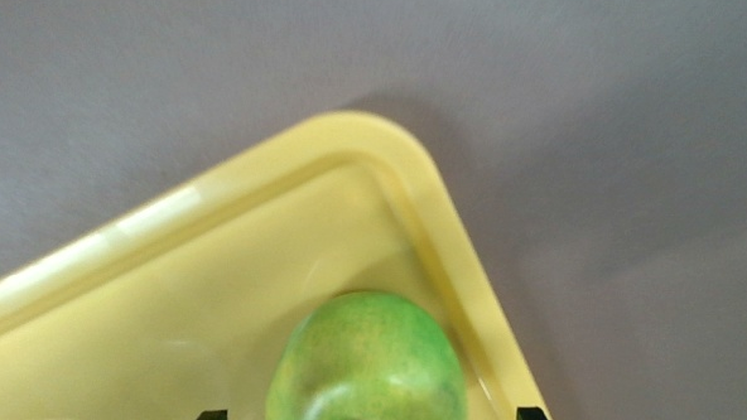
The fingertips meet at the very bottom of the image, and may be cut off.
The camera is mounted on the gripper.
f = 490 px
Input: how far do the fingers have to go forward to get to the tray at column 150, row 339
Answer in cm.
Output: 7 cm
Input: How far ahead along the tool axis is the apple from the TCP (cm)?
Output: 1 cm
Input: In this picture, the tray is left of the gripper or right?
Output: Left
